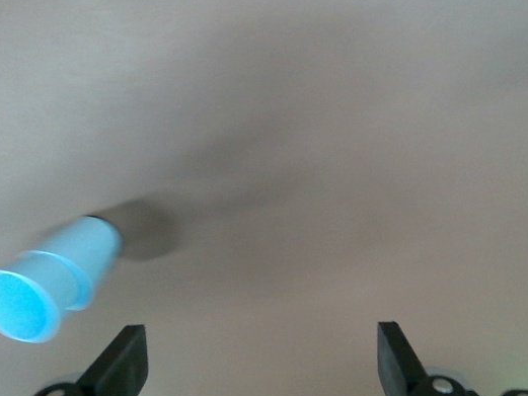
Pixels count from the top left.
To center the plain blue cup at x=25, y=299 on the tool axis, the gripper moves 23.6 centimetres to the left and 7.1 centimetres down.
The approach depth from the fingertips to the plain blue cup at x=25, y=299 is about 19.6 centimetres.
